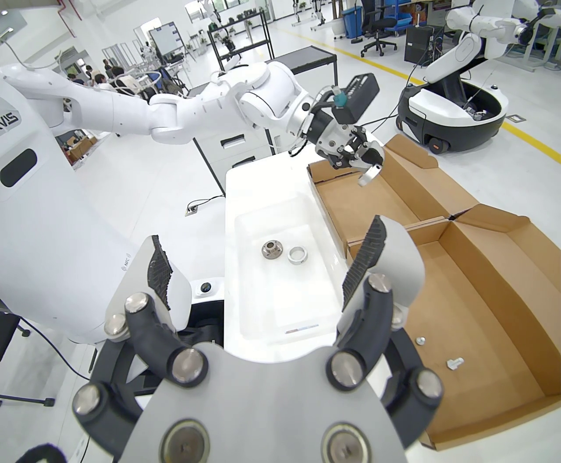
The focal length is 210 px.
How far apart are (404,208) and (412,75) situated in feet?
10.982

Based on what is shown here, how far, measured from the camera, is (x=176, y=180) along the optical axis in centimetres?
238.4

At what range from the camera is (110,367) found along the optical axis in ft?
0.214

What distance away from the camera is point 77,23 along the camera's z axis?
13.927ft

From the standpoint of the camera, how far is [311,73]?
89.1 centimetres

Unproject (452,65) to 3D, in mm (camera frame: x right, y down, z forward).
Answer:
(1254, -1086, 1330)

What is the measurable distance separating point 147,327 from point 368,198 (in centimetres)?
61.5

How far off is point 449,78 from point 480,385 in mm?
2062

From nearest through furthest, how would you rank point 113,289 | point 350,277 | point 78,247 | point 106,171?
point 350,277 < point 78,247 < point 113,289 < point 106,171

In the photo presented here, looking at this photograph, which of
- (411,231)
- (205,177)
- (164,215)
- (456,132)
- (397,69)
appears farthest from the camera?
(397,69)

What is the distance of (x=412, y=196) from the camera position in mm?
521

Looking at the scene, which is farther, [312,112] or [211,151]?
[211,151]

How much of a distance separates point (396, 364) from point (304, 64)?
1070mm

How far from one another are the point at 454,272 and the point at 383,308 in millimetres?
467

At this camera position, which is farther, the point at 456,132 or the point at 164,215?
the point at 164,215

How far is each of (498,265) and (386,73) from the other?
351.9cm

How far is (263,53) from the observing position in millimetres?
3709

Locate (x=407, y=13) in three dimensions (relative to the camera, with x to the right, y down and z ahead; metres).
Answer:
(2.789, -4.281, 3.890)

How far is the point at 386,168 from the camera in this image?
1.999 feet

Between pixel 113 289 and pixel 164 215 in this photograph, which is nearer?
pixel 113 289

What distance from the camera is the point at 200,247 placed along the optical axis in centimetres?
158.8

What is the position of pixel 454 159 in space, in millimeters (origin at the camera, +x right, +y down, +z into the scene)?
(1407, -487, 1537)

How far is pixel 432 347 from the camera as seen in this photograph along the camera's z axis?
33.1 centimetres
